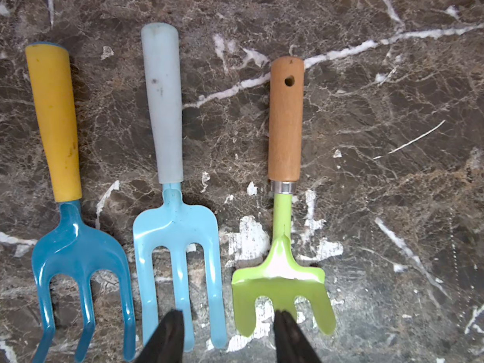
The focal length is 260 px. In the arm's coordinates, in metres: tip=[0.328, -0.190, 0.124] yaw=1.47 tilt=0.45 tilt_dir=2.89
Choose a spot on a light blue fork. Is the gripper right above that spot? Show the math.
Light blue fork: pixel (175, 225)
Going straight down, the gripper lands at: (218, 244)
Gap right in the image ≈ -0.032 m
Gap up in the image ≈ 0.016 m
Image right, in the arm's axes = (cos(yaw), sin(yaw)) = (cos(1.47), sin(1.47)) = (0.101, 0.995)
Image up, in the arm's axes = (-sin(yaw), cos(yaw)) = (-0.995, 0.101)
Move = gap right · image right + gap up · image up = -0.032 · (0.101, 0.995) + 0.016 · (-0.995, 0.101) = (-0.019, -0.030) m
Target = tip + move = (0.328, -0.190) + (-0.019, -0.030) = (0.309, -0.220) m
Distance to move = √((-0.019)² + (-0.030)²) = 0.036 m
Lined up (within 0.02 m)? 0.036 ≥ 0.02, so no
